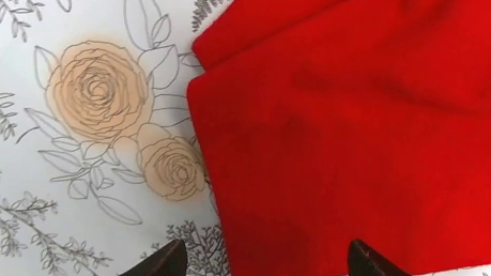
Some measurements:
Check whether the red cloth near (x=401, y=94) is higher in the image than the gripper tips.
Yes.
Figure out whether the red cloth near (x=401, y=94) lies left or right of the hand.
Easy: right.
